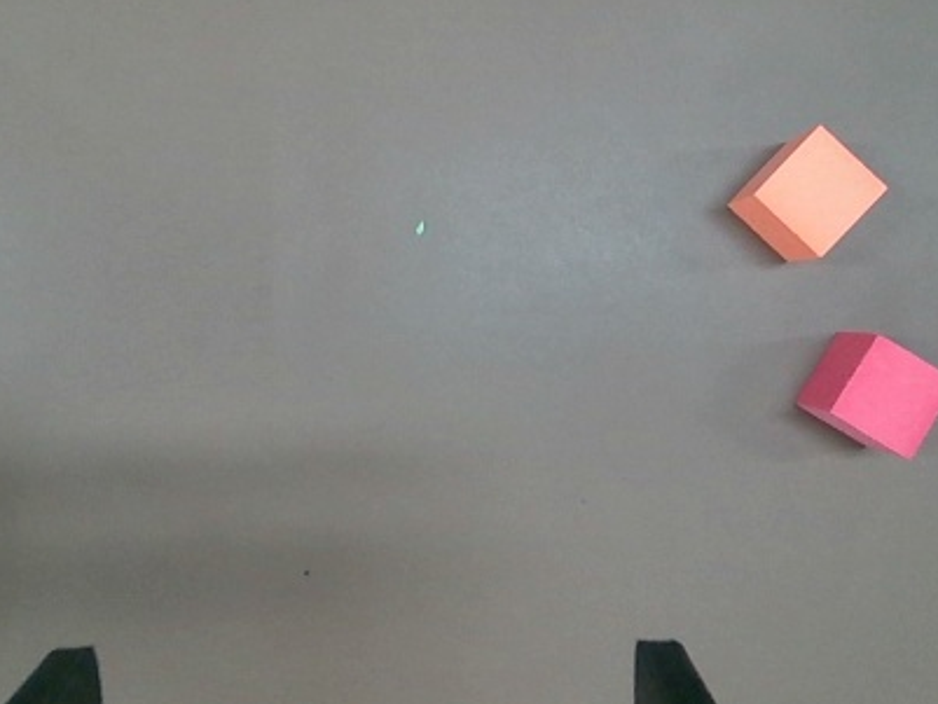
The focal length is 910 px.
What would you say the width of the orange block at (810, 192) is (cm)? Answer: Just about 7.7 centimetres.
